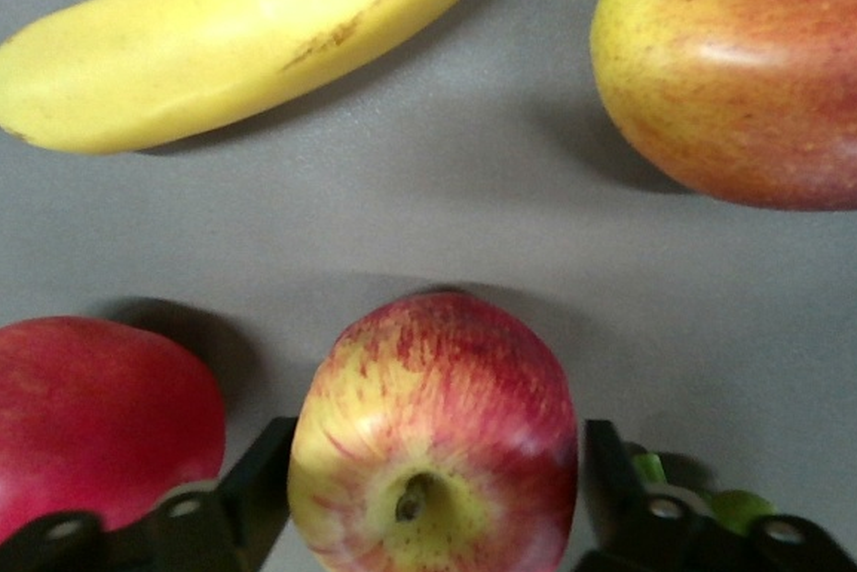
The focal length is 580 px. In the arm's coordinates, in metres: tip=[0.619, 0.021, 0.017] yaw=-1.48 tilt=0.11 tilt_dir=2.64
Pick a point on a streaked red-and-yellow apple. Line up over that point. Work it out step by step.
Streaked red-and-yellow apple: pixel (434, 443)
Where the gripper would land: (442, 460)
Offset right in the picture ≈ 0.005 m
Offset up in the picture ≈ 0.029 m
Picture right, in the arm's axes = (cos(yaw), sin(yaw)) = (cos(-1.48), sin(-1.48)) = (0.091, -0.996)
Picture up, in the arm's axes = (-sin(yaw), cos(yaw)) = (0.996, 0.091)
Move = offset right × picture right + offset up × picture up = 0.005 × (0.091, -0.996) + 0.029 × (0.996, 0.091) = (0.029, -0.002) m
Target = tip + move = (0.619, 0.021) + (0.029, -0.002) = (0.648, 0.019) m
Distance to move = √(0.029² + (-0.002)²) = 0.029 m
Lined up before the move (within 0.02 m)? 0.029 ≥ 0.02, so no
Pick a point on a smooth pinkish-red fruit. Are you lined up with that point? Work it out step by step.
Smooth pinkish-red fruit: pixel (89, 422)
Where the gripper would land: (442, 460)
Offset right in the picture ≈ -0.078 m
Offset up in the picture ≈ 0.027 m
Picture right, in the arm's axes = (cos(yaw), sin(yaw)) = (cos(-1.48), sin(-1.48)) = (0.091, -0.996)
Picture up, in the arm's axes = (-sin(yaw), cos(yaw)) = (0.996, 0.091)
Move = offset right × picture right + offset up × picture up = -0.078 × (0.091, -0.996) + 0.027 × (0.996, 0.091) = (0.020, 0.080) m
Target = tip + move = (0.619, 0.021) + (0.020, 0.080) = (0.639, 0.101) m
Distance to move = √(0.020² + 0.080²) = 0.082 m
Lined up (within 0.02 m)? 0.082 ≥ 0.02, so no
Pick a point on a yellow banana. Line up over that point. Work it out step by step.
Yellow banana: pixel (279, 6)
Where the gripper would land: (442, 460)
Offset right in the picture ≈ -0.030 m
Offset up in the picture ≈ 0.119 m
Picture right, in the arm's axes = (cos(yaw), sin(yaw)) = (cos(-1.48), sin(-1.48)) = (0.091, -0.996)
Picture up, in the arm's axes = (-sin(yaw), cos(yaw)) = (0.996, 0.091)
Move = offset right × picture right + offset up × picture up = -0.030 × (0.091, -0.996) + 0.119 × (0.996, 0.091) = (0.116, 0.041) m
Target = tip + move = (0.619, 0.021) + (0.116, 0.041) = (0.735, 0.062) m
Distance to move = √(0.116² + 0.041²) = 0.123 m
Lined up before the move (within 0.02 m)? 0.123 ≥ 0.02, so no
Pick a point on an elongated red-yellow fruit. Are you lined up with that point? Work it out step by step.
Elongated red-yellow fruit: pixel (787, 60)
Where the gripper would land: (442, 460)
Offset right in the picture ≈ 0.073 m
Offset up in the picture ≈ 0.104 m
Picture right, in the arm's axes = (cos(yaw), sin(yaw)) = (cos(-1.48), sin(-1.48)) = (0.091, -0.996)
Picture up, in the arm's axes = (-sin(yaw), cos(yaw)) = (0.996, 0.091)
Move = offset right × picture right + offset up × picture up = 0.073 × (0.091, -0.996) + 0.104 × (0.996, 0.091) = (0.110, -0.063) m
Target = tip + move = (0.619, 0.021) + (0.110, -0.063) = (0.729, -0.042) m
Distance to move = √(0.110² + (-0.063)²) = 0.127 m
Lined up (within 0.02 m)? 0.127 ≥ 0.02, so no
